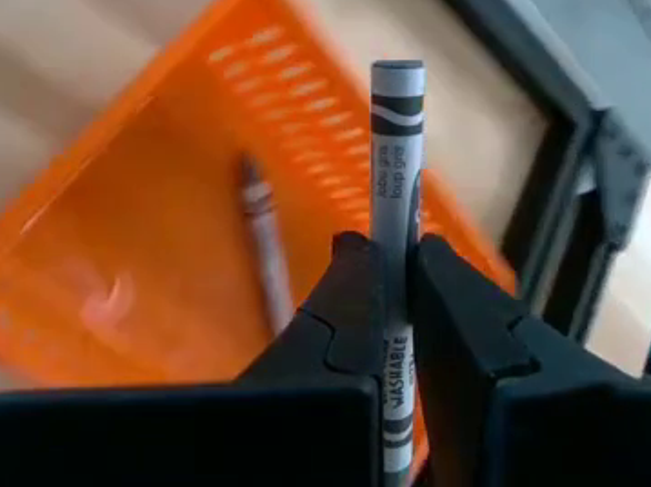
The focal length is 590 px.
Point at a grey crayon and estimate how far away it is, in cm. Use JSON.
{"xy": [393, 180], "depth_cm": 9.6}
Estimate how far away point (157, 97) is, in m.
0.196
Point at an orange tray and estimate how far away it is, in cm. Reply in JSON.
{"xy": [151, 189], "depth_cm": 19.7}
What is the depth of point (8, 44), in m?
0.173
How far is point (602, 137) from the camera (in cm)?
32.9
